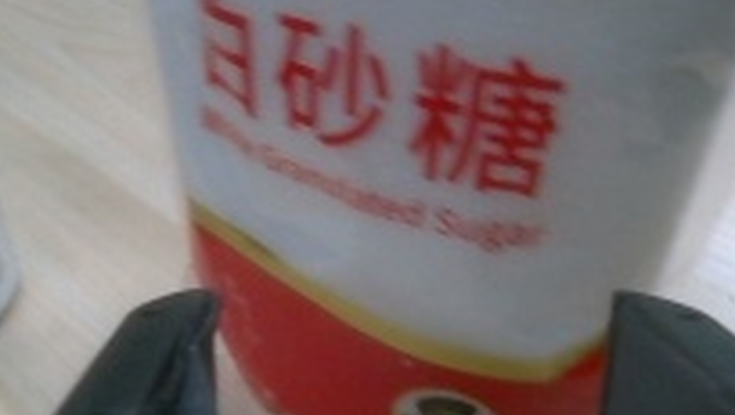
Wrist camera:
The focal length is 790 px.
1. Between the sugar pouch near (477, 153) and point (5, 254), how much farther out is the latter? Give it in mm.
Something like 114 mm.
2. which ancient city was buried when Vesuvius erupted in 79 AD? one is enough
Pompeii was buried by the eruption of Vesuvius in 79 AD.
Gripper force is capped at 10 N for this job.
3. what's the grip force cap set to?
10 N
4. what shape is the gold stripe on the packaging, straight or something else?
Curved, like a shallow arc
5. What is the range offset of point (225, 261) behind point (567, 276)? Give it in mm.
Depth difference is 40 mm.
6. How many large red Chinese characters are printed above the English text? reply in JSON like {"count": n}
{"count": 3}
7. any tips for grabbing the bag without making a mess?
Grip gently, keep it upright
